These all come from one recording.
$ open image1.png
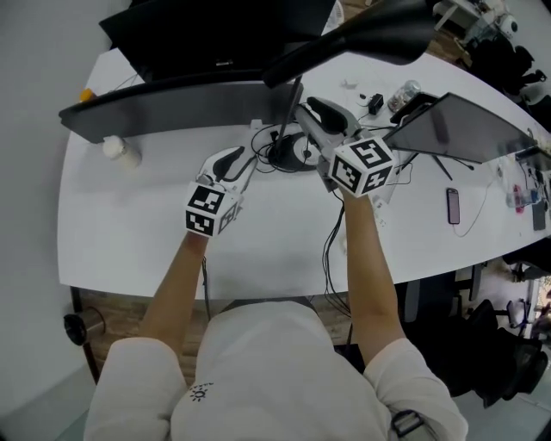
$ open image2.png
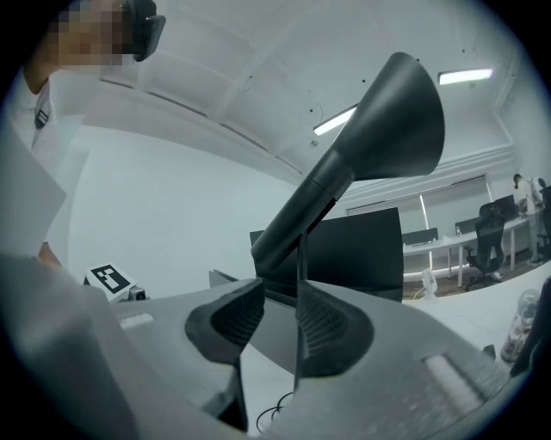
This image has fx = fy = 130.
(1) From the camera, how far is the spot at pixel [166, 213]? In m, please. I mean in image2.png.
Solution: 1.22
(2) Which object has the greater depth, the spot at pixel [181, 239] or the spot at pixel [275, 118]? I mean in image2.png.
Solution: spot at pixel [275, 118]
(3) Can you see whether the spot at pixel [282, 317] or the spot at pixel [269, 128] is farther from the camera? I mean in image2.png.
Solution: spot at pixel [269, 128]
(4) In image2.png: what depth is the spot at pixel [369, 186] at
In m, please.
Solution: 2.31
